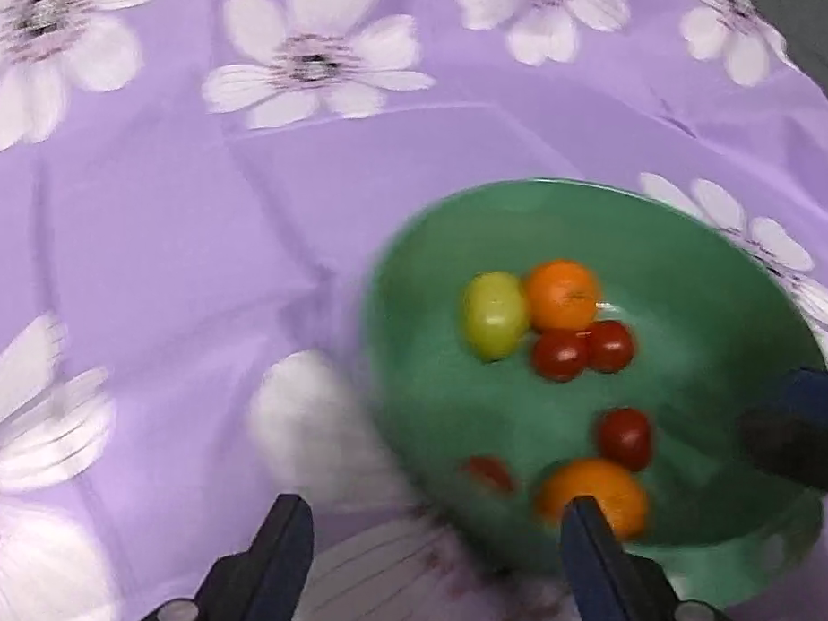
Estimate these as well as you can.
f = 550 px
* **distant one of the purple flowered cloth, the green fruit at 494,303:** purple flowered cloth
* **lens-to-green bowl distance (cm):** 27.5
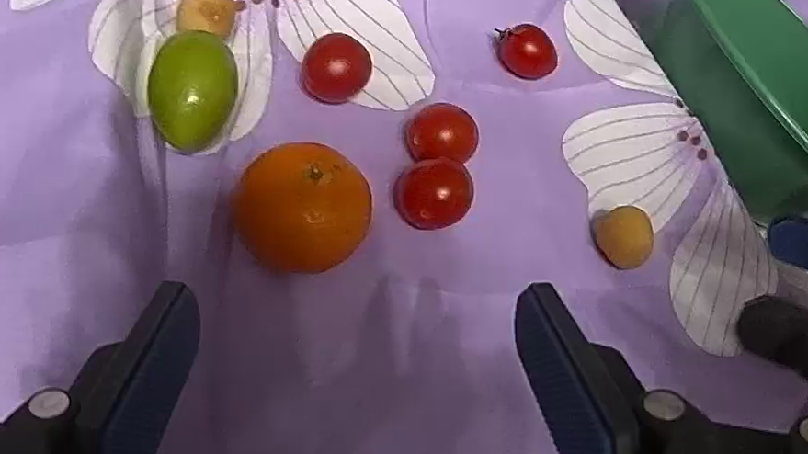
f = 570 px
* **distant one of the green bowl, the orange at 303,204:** green bowl
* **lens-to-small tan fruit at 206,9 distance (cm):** 21.7
